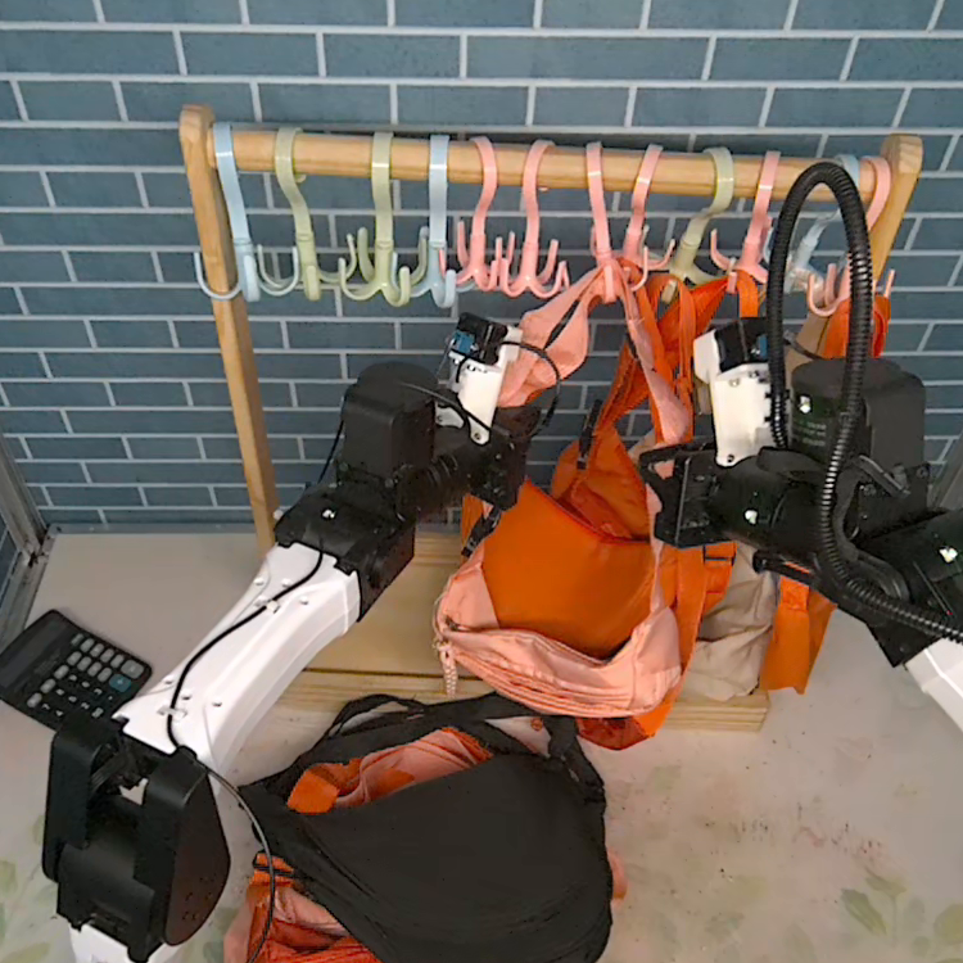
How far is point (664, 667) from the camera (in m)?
0.80
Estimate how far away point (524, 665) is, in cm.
86.0
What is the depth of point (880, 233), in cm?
70.6
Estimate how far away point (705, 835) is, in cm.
96.7
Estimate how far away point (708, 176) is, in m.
0.69
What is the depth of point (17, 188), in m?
0.92
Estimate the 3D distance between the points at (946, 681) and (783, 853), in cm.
52.0
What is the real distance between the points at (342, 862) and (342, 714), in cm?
27.1
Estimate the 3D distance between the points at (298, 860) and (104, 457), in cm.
64.3
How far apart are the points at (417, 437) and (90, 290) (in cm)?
56.5
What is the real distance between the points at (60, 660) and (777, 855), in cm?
80.4
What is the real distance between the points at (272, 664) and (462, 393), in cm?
27.4
